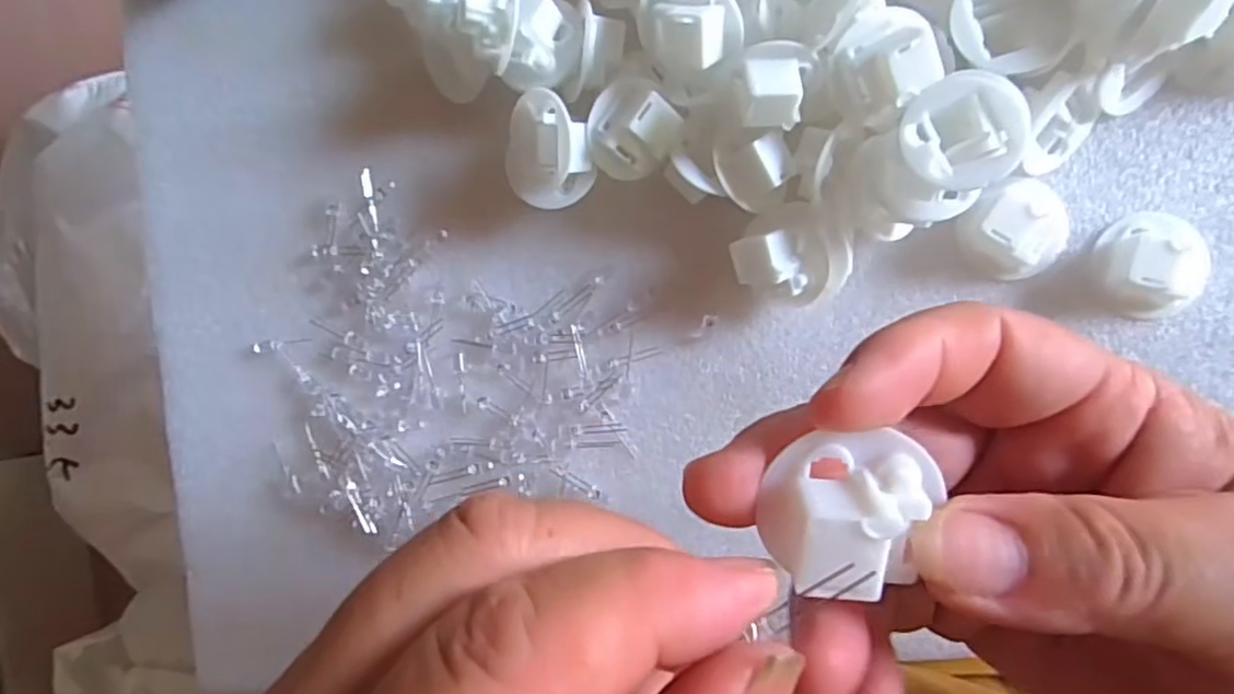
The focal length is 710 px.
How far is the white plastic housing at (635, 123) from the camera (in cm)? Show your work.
Edge pixels: (633, 77), (633, 180)
Actual span ≈ 3.4 cm
Span in pixels = 180 - 77 = 103 px
Distance from the camera = focal length * actual span / span in pixels = 710 * 3.4 / 103 = 23.4 cm
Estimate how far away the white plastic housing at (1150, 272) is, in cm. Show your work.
Edge pixels: (1089, 265), (1211, 265)
Actual span ≈ 3.8 cm
Span in pixels = 1211 - 1089 = 122 px
Distance from the camera = focal length * actual span / span in pixels = 710 * 3.8 / 122 = 22.1 cm
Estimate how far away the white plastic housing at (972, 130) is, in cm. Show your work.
Edge pixels: (897, 131), (1030, 131)
Actual span ≈ 3.9 cm
Span in pixels = 1030 - 897 = 133 px
Distance from the camera = focal length * actual span / span in pixels = 710 * 3.9 / 133 = 20.8 cm
